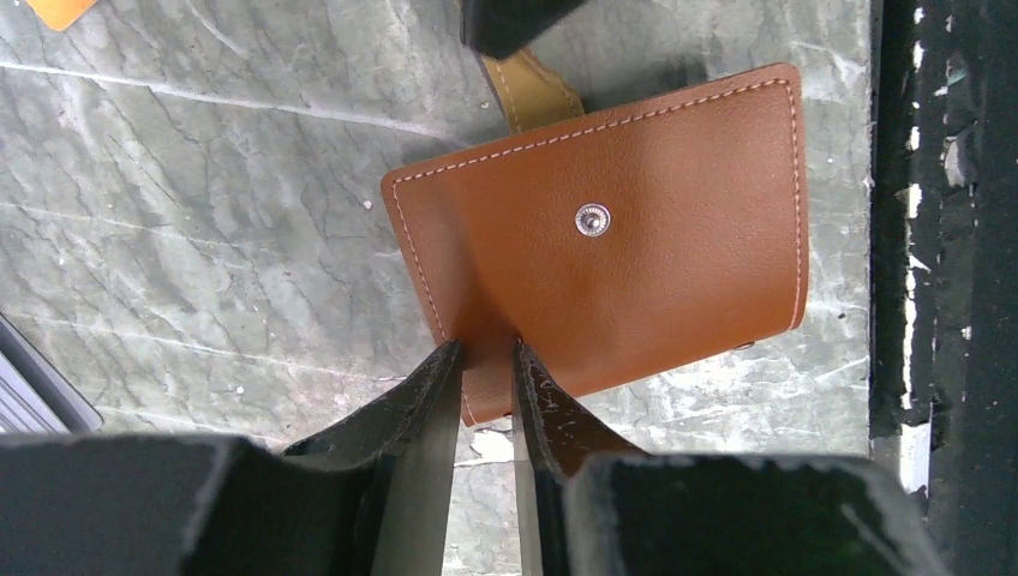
**Give the 3D coordinates of the brown leather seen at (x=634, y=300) relative to the camera origin, in centimetres, with the axis convention x right, y down, z forward.**
(3.5, 0.3, 14.3)

**Where would the round metal snap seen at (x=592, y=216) be in the camera's coordinate system (x right, y down, z forward)? Give x, y, z in centimetres.**
(2.2, -1.9, 13.4)

